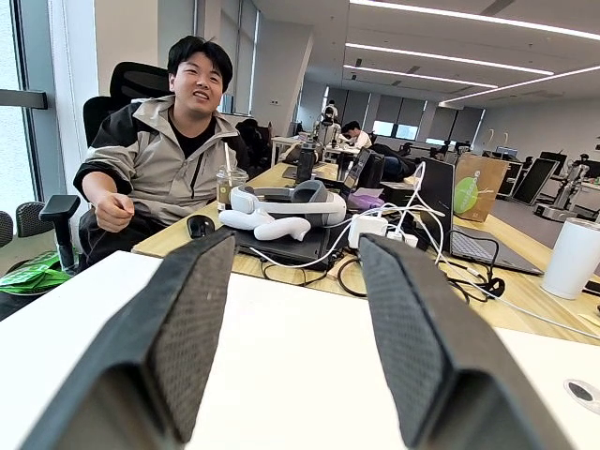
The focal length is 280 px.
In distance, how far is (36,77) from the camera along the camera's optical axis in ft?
4.168

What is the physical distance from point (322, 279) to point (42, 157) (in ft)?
5.348

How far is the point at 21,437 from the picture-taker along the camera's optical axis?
9.40 inches

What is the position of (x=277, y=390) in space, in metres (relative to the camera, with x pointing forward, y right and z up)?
(0.323, -0.023, -0.180)

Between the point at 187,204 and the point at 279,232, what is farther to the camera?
the point at 187,204

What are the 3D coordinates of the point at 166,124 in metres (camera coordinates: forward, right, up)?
(0.922, -0.425, 0.348)

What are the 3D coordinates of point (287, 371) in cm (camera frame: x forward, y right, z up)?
(34.9, -1.3, -17.2)

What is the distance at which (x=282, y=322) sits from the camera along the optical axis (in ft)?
1.426

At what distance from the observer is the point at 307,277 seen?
0.590 metres

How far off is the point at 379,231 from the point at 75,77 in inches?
58.05

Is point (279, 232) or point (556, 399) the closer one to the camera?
point (556, 399)

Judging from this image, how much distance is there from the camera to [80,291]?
0.438m

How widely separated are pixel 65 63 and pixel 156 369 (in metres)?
1.710

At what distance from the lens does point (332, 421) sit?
0.297 m

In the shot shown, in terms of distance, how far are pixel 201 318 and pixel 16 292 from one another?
55.84 inches

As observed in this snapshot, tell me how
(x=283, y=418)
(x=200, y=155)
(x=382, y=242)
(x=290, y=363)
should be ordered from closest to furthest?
(x=382, y=242)
(x=283, y=418)
(x=290, y=363)
(x=200, y=155)

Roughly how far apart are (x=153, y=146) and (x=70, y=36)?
2.603 feet

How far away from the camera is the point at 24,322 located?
361 mm

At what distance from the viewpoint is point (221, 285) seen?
0.087 m

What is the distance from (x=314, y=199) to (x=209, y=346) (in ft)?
2.246

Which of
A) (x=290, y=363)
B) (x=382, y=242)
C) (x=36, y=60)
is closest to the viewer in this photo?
(x=382, y=242)

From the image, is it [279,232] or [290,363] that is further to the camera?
[279,232]

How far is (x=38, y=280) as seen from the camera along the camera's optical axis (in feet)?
3.674
